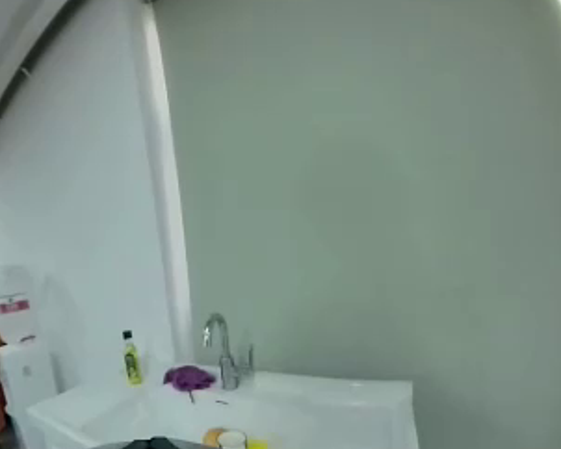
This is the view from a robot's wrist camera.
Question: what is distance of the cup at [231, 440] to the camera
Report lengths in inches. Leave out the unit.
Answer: 22.4

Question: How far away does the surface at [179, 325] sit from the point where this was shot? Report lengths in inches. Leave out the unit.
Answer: 38.0

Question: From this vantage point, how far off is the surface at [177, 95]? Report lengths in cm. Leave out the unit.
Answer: 115.3

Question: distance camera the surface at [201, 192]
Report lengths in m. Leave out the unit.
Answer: 1.092

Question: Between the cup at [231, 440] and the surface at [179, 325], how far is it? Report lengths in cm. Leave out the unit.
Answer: 51.1

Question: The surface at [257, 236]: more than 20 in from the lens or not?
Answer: Yes.

